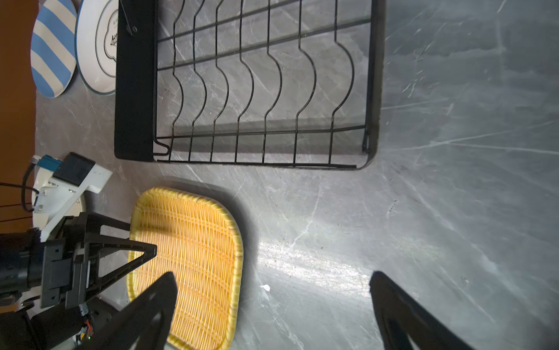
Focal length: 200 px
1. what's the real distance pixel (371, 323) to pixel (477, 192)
15.4cm
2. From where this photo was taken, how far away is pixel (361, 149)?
20.4cm
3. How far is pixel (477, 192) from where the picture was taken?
17.0cm
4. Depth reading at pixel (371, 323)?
20.3cm
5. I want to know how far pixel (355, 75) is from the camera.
20.4cm
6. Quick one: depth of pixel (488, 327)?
16.9cm
